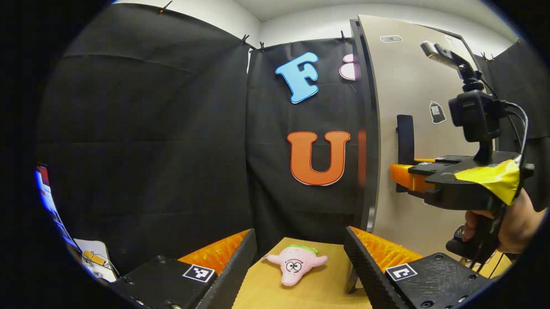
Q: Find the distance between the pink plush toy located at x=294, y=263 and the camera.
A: 0.477 metres
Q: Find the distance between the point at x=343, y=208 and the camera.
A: 0.726 metres
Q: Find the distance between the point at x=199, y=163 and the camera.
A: 0.751 metres
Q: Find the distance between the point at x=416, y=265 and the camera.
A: 0.051 metres
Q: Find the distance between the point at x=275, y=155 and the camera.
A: 0.885 metres
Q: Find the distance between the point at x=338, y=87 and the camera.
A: 0.818 metres
